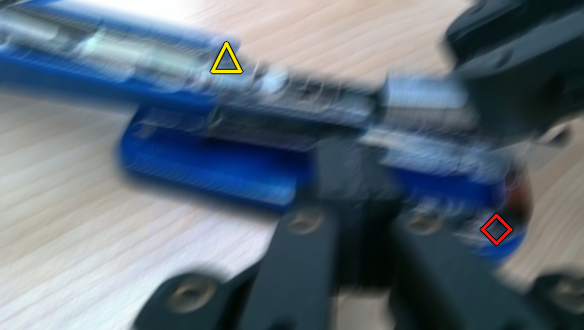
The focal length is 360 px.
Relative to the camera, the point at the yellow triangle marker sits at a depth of 108 millimetres.
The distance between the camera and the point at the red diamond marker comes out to 105 millimetres.
